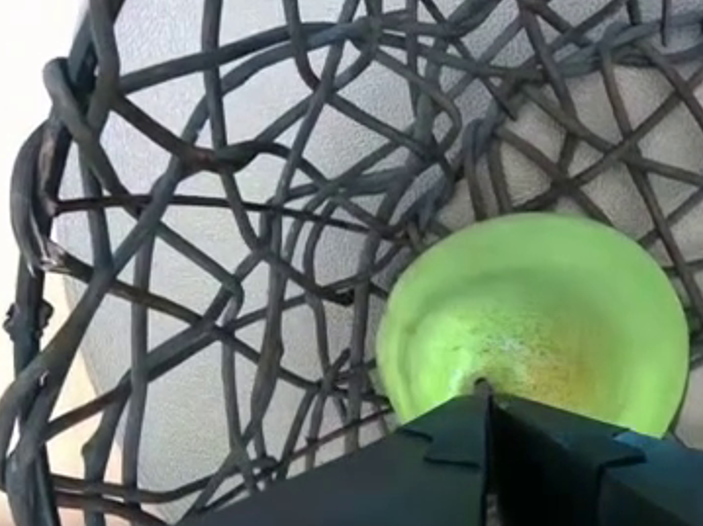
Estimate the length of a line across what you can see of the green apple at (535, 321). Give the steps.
True size ~ 7.0 cm
Edges: (381, 313), (688, 330)
Size in the image = sqrt((688 - 381)**2 + (330 - 313)**2) = 307 px
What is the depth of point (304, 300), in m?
0.21
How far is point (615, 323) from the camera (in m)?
0.13
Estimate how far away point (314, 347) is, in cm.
21.8
